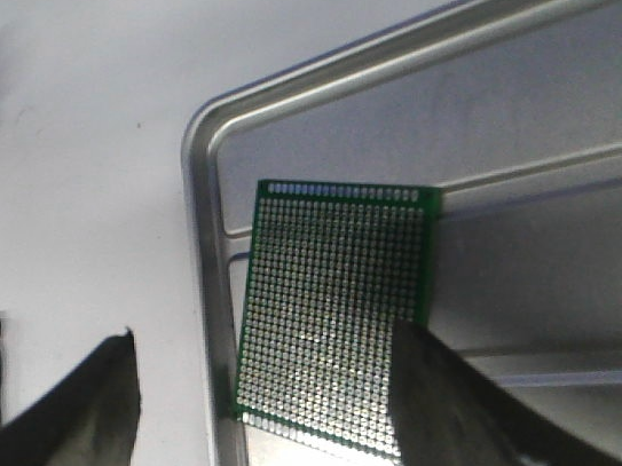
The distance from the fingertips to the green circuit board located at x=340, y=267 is 61 mm.
